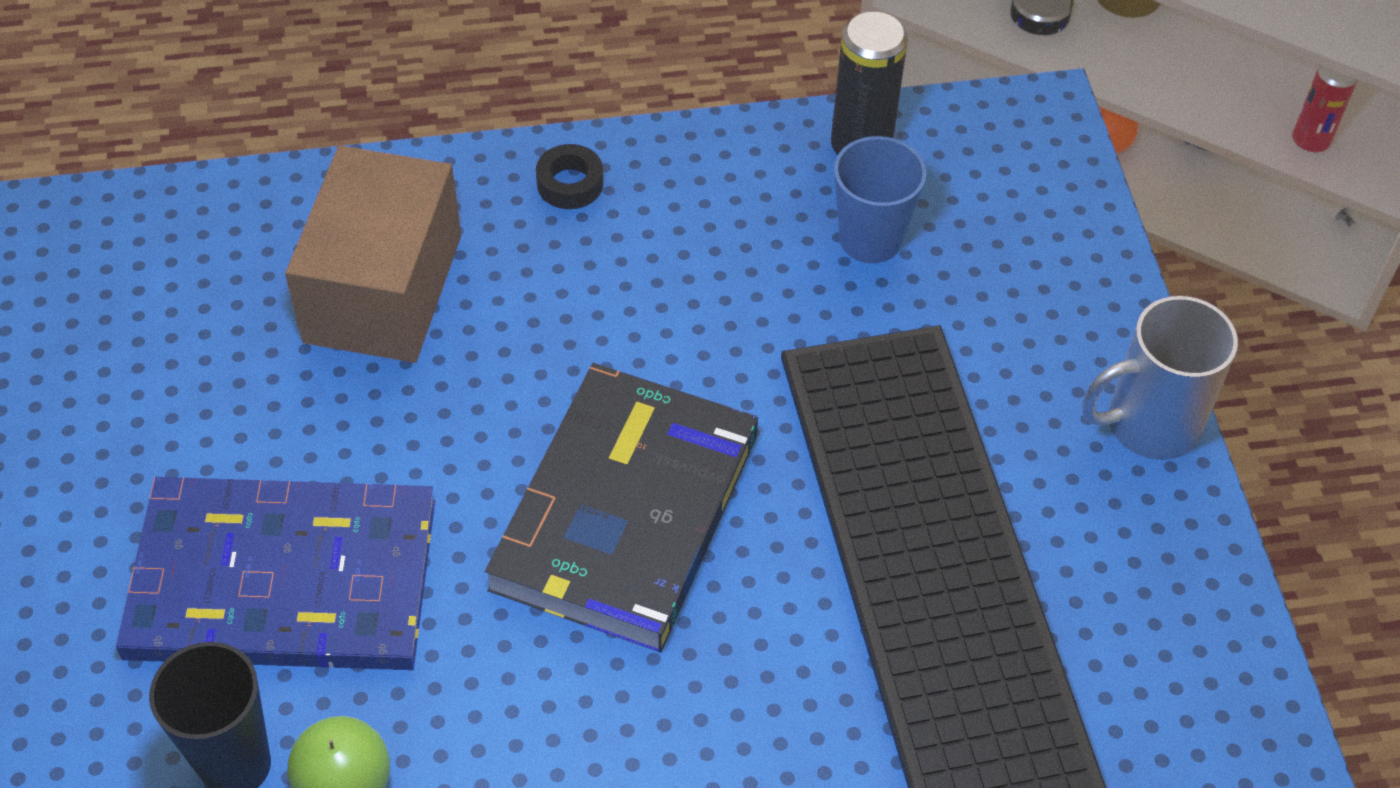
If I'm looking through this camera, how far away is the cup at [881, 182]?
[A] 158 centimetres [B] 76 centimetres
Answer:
A
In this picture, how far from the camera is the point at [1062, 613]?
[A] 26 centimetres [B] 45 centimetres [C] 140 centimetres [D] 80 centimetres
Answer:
C
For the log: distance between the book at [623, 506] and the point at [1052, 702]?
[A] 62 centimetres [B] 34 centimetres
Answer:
B
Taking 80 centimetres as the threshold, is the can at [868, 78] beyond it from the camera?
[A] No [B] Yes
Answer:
B
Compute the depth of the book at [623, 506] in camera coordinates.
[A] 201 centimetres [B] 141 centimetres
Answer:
B
